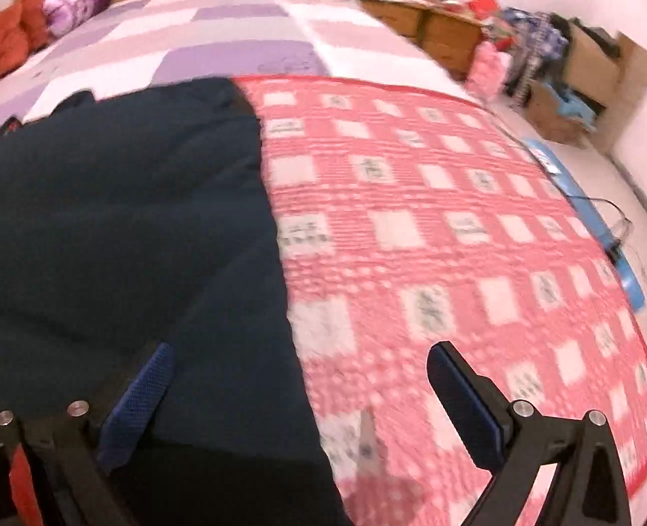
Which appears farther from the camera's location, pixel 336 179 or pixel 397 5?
pixel 397 5

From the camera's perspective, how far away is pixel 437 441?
0.523 feet

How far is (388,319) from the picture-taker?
205mm

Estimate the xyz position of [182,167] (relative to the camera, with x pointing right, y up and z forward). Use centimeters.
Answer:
(-8.2, 5.5, 15.9)

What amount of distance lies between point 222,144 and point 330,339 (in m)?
0.141

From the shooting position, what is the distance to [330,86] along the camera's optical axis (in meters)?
0.416

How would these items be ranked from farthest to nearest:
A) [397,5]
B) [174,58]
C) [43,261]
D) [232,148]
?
[397,5] → [174,58] → [232,148] → [43,261]

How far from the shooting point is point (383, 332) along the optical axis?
0.199 meters

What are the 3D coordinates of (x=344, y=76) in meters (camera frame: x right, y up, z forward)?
(0.040, 0.315, 0.452)

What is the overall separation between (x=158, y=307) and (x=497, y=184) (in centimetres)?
38.6

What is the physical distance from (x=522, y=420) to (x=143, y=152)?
0.220 metres

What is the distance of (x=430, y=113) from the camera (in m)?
0.424

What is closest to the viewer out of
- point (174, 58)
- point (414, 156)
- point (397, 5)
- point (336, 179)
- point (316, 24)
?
point (336, 179)

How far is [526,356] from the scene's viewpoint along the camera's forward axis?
205 millimetres

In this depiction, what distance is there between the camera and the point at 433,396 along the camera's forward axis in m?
0.177

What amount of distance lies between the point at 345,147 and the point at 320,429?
0.274 m

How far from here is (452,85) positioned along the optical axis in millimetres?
543

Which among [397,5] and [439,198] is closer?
[439,198]

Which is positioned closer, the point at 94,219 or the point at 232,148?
the point at 94,219

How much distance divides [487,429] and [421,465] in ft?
0.375

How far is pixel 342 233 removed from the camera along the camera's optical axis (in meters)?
0.244

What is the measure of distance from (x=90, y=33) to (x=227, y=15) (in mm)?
613

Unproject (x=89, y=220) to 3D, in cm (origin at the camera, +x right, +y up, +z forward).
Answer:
(-12.3, 2.1, 12.6)
